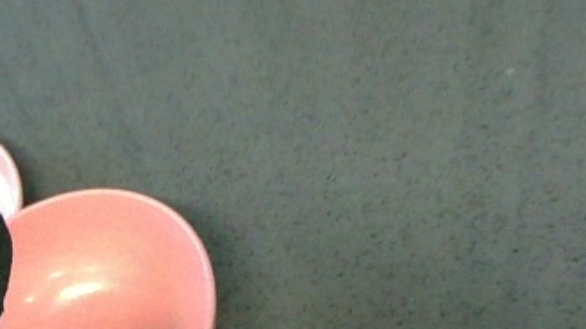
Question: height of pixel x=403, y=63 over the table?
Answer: 0.0 centimeters.

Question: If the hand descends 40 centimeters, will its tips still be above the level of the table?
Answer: No.

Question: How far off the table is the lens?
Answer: 31.6 centimeters.

